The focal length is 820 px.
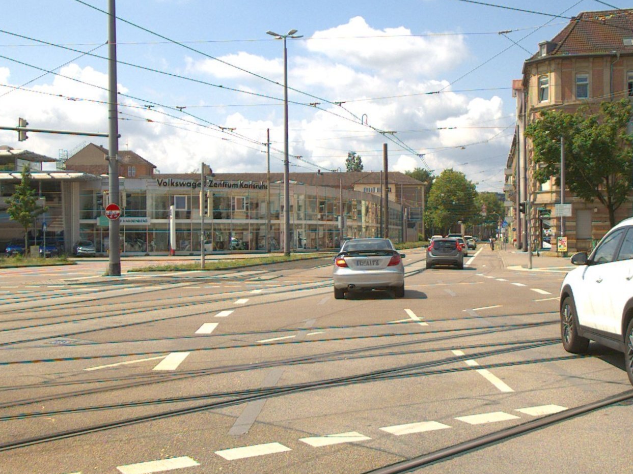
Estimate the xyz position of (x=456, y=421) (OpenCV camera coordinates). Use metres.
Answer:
(1.10, 1.39, 6.51)

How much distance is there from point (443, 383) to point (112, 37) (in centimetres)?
2750

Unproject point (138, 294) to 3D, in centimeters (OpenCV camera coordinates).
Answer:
(-475, 147, 2203)

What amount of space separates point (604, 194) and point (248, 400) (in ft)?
210

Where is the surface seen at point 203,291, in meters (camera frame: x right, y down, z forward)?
(-3.16, 1.46, 23.16)

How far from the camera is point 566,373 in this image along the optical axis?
851 cm

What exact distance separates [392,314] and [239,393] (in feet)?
25.6

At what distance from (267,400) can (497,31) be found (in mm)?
12754

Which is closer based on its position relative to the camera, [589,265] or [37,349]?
[589,265]

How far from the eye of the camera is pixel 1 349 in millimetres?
11102

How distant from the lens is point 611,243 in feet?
31.5

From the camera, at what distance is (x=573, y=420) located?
6445 mm

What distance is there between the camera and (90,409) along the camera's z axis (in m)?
7.08

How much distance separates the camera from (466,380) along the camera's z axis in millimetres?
8216

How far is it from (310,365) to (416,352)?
5.69 ft

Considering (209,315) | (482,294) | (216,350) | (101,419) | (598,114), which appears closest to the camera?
(101,419)

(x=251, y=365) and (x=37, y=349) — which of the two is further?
(x=37, y=349)

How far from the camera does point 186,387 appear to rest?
26.4ft

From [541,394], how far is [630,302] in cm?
165

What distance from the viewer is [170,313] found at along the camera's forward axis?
1635 centimetres

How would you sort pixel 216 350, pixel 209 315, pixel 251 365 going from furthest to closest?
1. pixel 209 315
2. pixel 216 350
3. pixel 251 365

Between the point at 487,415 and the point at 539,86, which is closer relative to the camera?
the point at 487,415

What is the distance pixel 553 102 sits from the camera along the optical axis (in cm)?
6753
